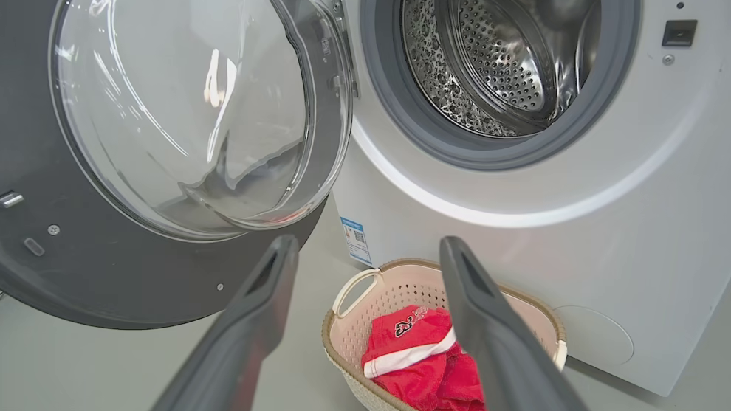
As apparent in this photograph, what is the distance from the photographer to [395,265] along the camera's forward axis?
60.6 cm

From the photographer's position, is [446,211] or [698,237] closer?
[698,237]

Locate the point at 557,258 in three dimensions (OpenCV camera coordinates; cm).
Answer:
(25.3, 7.1, 48.4)

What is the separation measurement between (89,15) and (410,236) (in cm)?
51.6

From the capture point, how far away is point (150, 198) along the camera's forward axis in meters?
0.322

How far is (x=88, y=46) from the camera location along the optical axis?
0.277m

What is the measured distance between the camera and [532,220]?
486 millimetres

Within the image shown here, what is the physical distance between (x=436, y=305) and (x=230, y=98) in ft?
1.440

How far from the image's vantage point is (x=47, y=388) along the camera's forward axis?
0.674 m

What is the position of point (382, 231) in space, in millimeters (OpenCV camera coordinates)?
(30, 50, 700)

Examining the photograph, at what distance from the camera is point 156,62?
31.2 centimetres

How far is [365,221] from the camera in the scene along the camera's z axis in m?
0.726

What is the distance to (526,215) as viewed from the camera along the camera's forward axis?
0.498 m

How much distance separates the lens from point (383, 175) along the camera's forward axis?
62.5 cm

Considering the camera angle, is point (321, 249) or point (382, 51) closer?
point (382, 51)

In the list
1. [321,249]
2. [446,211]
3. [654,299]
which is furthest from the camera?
[321,249]

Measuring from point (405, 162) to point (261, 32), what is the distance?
295 millimetres

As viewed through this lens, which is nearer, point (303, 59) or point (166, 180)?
point (166, 180)

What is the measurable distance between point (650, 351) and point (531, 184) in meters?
0.270

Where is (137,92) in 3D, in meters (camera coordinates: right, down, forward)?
(-0.192, -0.095, 0.303)

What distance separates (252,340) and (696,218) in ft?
1.483

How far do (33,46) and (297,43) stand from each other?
24.8 cm

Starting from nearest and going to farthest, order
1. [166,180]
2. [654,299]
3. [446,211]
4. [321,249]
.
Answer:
[166,180] → [654,299] → [446,211] → [321,249]
